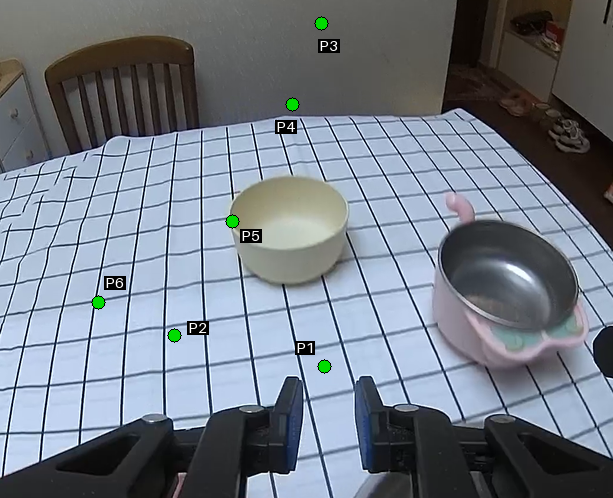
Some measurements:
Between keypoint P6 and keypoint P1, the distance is 23.5 cm.
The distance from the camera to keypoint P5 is 40.8 cm.
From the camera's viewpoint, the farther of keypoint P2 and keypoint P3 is keypoint P3.
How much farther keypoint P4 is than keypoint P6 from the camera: 90.0 cm.
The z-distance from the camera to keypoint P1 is 35.3 cm.
